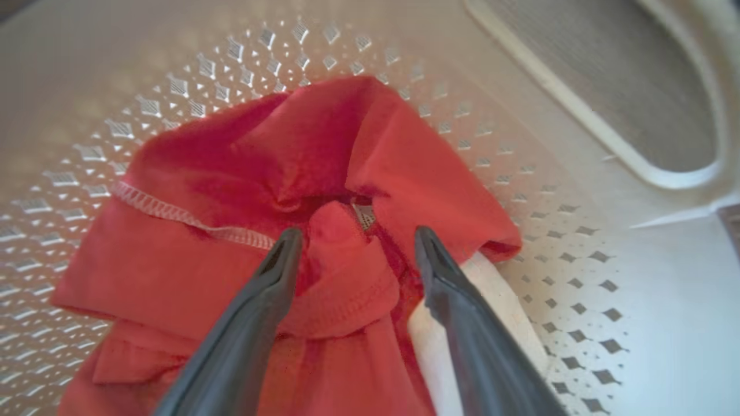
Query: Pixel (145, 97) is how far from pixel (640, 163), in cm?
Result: 45.6 cm
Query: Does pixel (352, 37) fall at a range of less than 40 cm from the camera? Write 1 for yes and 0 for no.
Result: 1
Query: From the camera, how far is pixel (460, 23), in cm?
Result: 26.7 cm
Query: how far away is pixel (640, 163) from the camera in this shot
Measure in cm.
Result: 27.9 cm
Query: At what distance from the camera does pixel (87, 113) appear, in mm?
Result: 200 mm
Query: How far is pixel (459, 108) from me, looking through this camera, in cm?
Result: 25.0 cm
